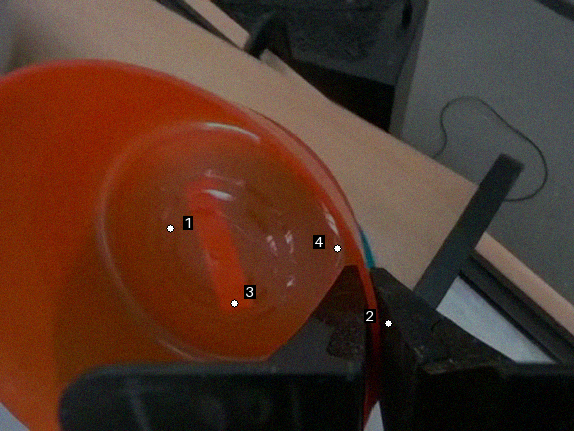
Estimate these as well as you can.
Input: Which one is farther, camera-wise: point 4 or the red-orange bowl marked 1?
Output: The red-orange bowl marked 1, I'd say.
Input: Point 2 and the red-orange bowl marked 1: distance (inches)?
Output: The distance is about 3.8 inches.
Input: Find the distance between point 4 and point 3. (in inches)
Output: Approximately 1.8 inches.
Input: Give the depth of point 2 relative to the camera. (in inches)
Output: That's 2.9 inches.
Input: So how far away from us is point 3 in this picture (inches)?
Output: About 5.7 inches from the camera.
